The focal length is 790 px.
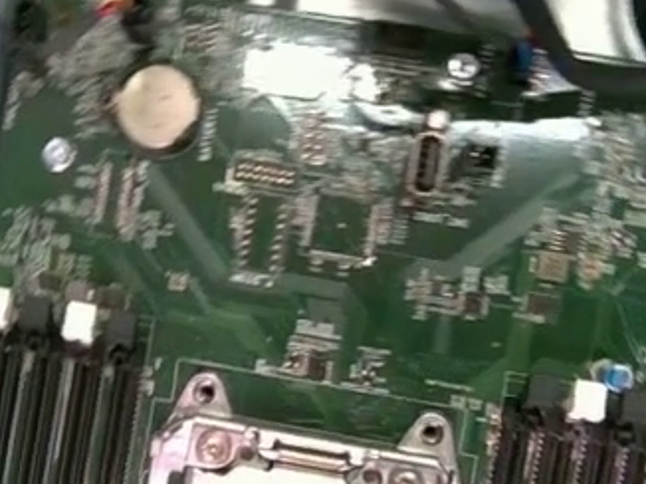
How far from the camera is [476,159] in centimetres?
19.2

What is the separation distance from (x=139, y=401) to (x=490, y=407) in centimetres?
8.5

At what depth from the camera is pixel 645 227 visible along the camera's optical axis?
19.8 centimetres

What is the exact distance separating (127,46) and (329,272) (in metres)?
0.07

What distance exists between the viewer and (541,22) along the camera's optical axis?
169 millimetres

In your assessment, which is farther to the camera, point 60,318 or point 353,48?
point 353,48

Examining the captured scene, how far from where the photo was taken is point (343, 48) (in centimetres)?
20.1

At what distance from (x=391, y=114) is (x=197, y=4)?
0.181 feet

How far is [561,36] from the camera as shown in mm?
174

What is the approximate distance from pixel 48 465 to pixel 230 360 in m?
0.05

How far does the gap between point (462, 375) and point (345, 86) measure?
0.08 metres

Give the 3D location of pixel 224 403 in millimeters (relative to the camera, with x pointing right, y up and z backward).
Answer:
(-24, -39, -188)

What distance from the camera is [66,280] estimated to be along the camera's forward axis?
191 mm

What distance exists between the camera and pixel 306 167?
197mm

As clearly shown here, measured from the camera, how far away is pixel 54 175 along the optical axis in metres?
0.19

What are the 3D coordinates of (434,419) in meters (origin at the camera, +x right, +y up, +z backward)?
(0.027, -0.043, -0.189)

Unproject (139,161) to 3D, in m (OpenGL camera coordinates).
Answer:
(-0.046, 0.020, -0.196)

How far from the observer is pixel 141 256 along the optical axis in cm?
19.3

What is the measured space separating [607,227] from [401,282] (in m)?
0.05

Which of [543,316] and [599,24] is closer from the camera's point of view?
[543,316]
